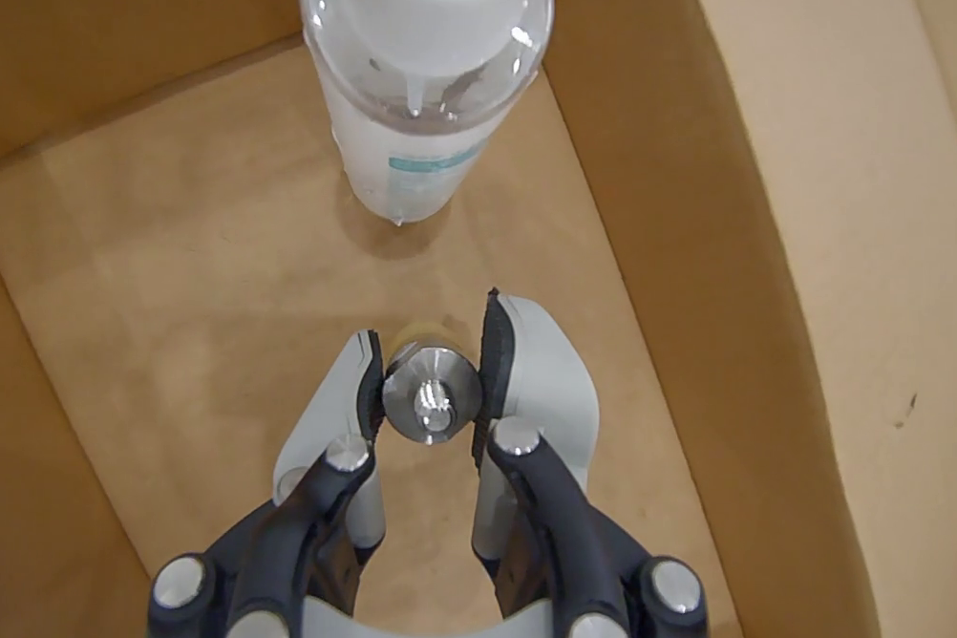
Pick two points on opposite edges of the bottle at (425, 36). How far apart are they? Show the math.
Real size: about 3.8 cm
Opposite edges: (305, 36), (549, 36)
Size in the image = 549 - 305 = 244 px
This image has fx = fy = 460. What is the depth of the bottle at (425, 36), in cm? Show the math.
Depth = focal length * real size / size in the image = 460 * 3.8 / 244 = 7.2 cm
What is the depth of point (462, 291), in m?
0.17
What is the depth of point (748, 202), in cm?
11.1
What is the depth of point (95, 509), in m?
0.15
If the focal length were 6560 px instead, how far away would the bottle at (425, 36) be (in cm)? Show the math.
Depth = focal length * real size / size in the image = 6560 * 3.8 / 244 = 102.2 cm
